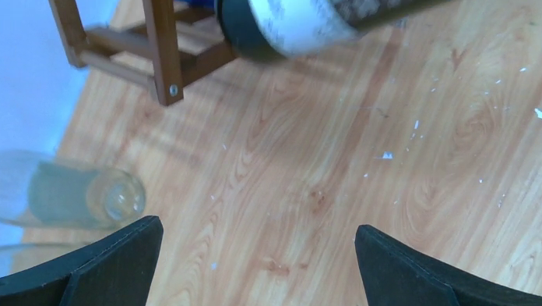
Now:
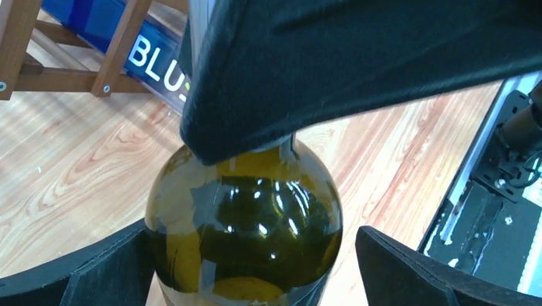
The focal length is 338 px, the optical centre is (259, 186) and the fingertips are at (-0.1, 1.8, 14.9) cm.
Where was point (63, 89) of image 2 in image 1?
[216, 66]
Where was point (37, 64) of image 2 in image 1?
[190, 56]
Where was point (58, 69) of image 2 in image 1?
[207, 51]
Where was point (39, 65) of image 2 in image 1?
[192, 57]
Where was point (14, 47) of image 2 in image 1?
[169, 48]
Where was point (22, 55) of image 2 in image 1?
[177, 53]
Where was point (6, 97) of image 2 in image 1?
[180, 97]
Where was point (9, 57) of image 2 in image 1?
[169, 60]
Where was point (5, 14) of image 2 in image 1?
[151, 20]
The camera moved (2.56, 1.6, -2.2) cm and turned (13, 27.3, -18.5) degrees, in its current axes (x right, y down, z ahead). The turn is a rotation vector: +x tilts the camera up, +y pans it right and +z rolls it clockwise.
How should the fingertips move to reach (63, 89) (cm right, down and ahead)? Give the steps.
Same point in image 1: (216, 66)
Lens distortion: small, but the parallax is too slight for a reliable depth
Depth ≈ 30.5 cm
Right of the camera ≈ -17.9 cm
Down from the camera ≈ -8.8 cm
Offset = (right, down, depth) − fingertips = (-17.9, -8.8, 30.5) − (-0.1, 1.8, 14.9) = (-17.8, -10.6, 15.6) cm
Between the fingers? no
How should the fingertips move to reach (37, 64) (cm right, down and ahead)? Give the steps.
Same point in image 1: (190, 56)
Lens distortion: small, but the parallax is too slight for a reliable depth
Depth ≈ 26.3 cm
Right of the camera ≈ -17.5 cm
Down from the camera ≈ -9.6 cm
Offset = (right, down, depth) − fingertips = (-17.5, -9.6, 26.3) − (-0.1, 1.8, 14.9) = (-17.4, -11.4, 11.4) cm
Between the fingers? no
